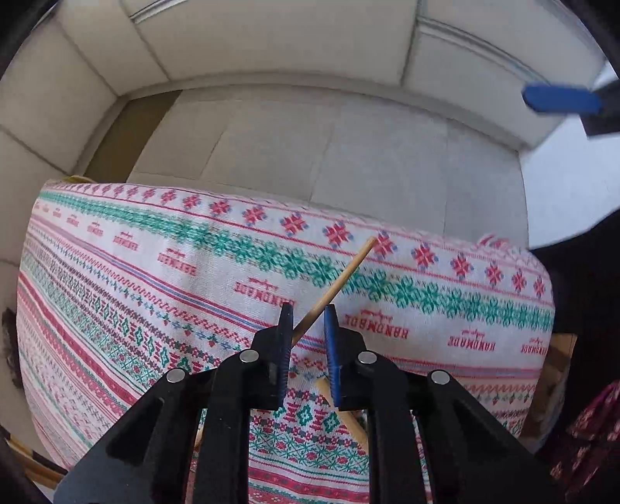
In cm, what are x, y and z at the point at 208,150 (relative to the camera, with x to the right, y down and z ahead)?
(-29.4, -30.0, 60.2)

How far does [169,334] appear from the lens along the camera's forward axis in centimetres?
16.3

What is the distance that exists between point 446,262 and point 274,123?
610mm

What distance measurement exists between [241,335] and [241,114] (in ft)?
2.260

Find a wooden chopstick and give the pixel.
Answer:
(341, 277)

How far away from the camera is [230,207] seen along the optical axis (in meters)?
0.183

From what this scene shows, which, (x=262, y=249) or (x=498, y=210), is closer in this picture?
(x=262, y=249)

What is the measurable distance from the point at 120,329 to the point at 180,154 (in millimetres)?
623

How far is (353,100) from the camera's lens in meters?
0.592

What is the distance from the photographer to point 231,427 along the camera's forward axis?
4.9 centimetres

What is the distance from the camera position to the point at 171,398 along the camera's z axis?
0.056 metres

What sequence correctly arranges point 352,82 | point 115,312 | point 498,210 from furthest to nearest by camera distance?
point 352,82 > point 498,210 > point 115,312

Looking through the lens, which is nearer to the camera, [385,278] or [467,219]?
[385,278]

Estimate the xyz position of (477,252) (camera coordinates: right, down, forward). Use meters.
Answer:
(0.133, -0.001, 0.155)

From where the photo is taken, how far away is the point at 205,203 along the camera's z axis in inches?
7.35

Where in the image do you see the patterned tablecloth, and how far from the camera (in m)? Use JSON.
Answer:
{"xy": [155, 271], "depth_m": 0.176}

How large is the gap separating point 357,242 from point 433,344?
9.1 cm

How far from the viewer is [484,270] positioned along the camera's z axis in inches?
5.89

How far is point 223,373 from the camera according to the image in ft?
0.230
